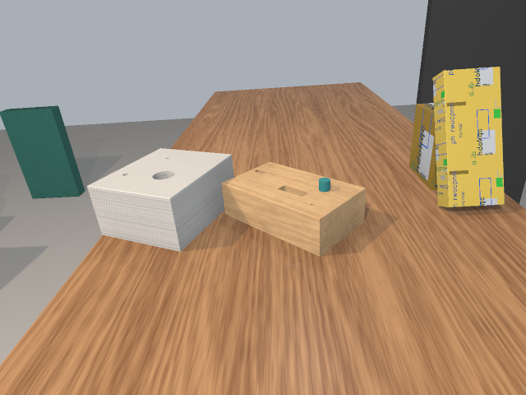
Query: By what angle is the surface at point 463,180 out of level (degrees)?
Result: 66
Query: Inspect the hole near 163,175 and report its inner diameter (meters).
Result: 0.026
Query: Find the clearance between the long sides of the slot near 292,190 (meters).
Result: 0.012
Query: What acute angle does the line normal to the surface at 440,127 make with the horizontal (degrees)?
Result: 0
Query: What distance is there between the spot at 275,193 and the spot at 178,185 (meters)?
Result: 0.107
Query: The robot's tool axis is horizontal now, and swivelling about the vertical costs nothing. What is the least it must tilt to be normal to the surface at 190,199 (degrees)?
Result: 0
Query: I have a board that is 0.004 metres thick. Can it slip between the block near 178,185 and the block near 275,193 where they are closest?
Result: Yes
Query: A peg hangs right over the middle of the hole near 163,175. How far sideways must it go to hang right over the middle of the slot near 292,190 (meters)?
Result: 0.150
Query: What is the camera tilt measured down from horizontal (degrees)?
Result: 26
